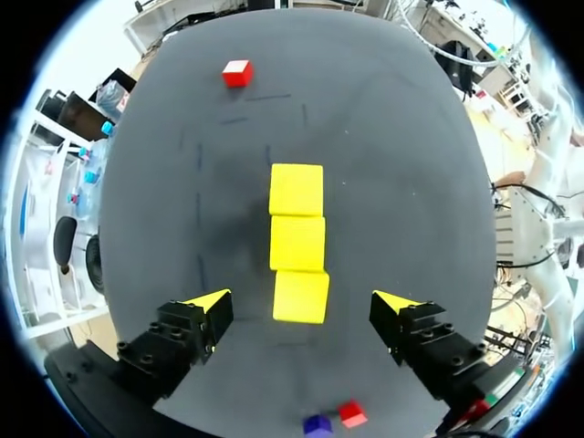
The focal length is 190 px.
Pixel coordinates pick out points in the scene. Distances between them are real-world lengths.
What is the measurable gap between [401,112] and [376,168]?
0.11 metres

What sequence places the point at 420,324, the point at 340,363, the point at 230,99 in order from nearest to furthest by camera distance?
1. the point at 420,324
2. the point at 340,363
3. the point at 230,99

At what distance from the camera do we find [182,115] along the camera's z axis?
0.20 m

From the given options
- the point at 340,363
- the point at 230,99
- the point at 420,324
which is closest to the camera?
the point at 420,324

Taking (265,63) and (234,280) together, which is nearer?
(234,280)

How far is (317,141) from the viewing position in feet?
0.68

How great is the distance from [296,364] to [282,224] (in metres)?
0.18

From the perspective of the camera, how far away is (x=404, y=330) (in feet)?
0.20

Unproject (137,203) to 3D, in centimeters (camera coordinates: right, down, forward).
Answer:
(-22.2, -2.7, 19.0)

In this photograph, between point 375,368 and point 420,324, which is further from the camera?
point 375,368

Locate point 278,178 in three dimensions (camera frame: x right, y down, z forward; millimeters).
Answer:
(-13, -26, 109)

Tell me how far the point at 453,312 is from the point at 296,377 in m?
0.24

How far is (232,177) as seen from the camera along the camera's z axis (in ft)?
0.65

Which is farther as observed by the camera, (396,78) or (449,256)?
(396,78)

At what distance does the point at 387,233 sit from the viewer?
20.0 centimetres

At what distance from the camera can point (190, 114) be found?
0.20 metres

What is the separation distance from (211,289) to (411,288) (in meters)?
0.23

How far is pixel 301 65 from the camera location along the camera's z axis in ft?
0.72

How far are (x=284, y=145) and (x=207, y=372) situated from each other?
0.31 meters

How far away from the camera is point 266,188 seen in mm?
199

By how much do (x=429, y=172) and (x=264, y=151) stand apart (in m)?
0.21

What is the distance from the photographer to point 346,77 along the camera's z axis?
21.9 centimetres

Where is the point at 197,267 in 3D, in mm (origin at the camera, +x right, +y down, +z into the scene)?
(-115, 50, 188)
